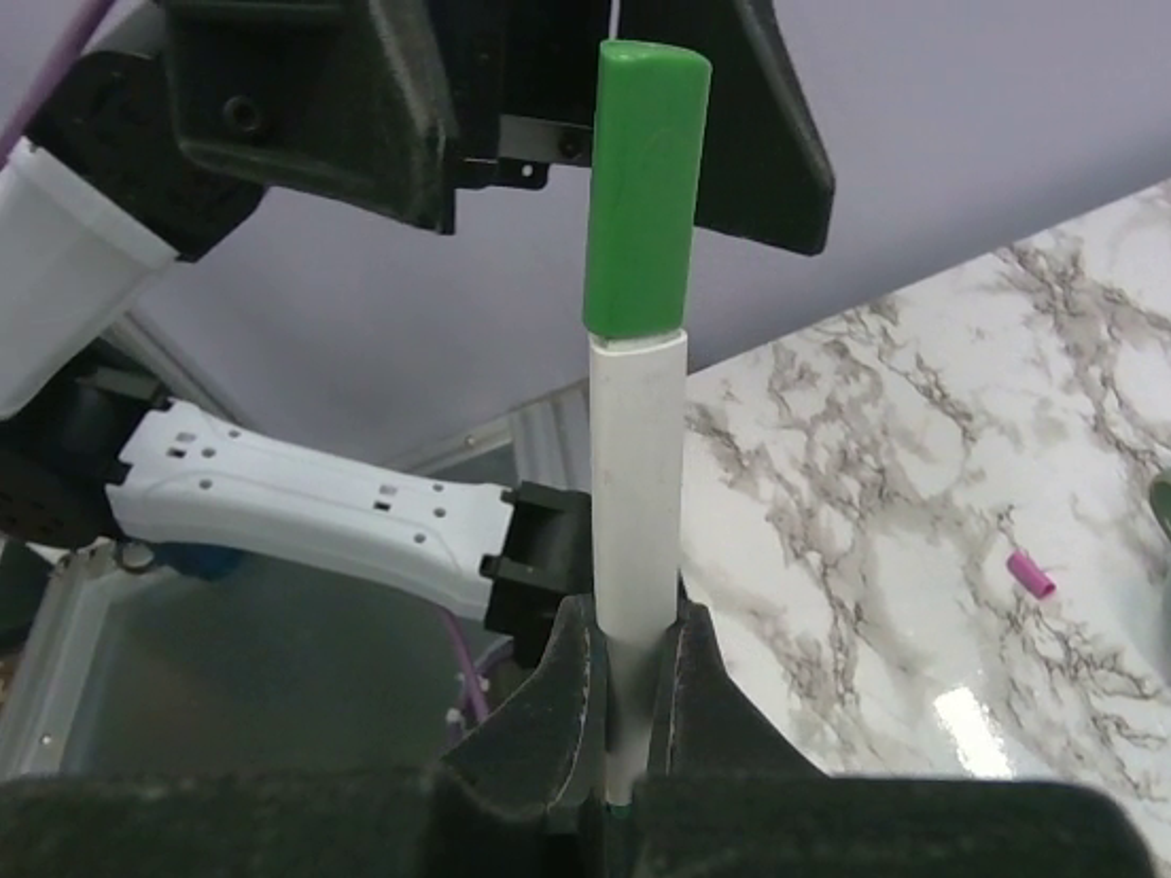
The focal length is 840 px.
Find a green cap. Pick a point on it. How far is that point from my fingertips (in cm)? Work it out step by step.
Where the fingertips would meet: at (646, 623), depth ~ 14.9 cm
Green cap: at (654, 85), depth ~ 8.4 cm
Ahead = object depth - fingertip depth = 8.4 - 14.9 = -6.5 cm
Right of the fingertips ~ 0.3 cm
Down from the fingertips ~ -6.3 cm
Total distance = sqrt(ahead**2 + right**2 + down**2) = sqrt((-6.5)**2 + 0.3**2 + (-6.3)**2) = 9.1 cm
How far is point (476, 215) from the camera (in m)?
0.62
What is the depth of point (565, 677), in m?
0.10
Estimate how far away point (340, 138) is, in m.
0.12
